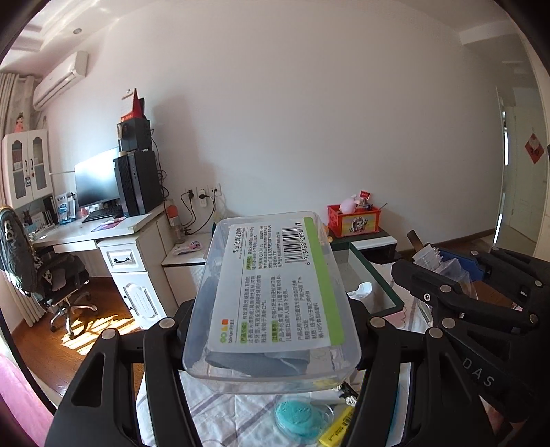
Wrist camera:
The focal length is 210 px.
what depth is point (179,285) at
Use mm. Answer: 1180 mm
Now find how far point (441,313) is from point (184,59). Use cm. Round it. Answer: 171 cm
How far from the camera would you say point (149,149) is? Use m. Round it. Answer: 1.14 m
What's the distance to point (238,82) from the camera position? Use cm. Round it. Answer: 116 cm
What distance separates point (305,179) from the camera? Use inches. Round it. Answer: 55 in
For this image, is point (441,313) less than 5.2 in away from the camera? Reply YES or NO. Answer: YES
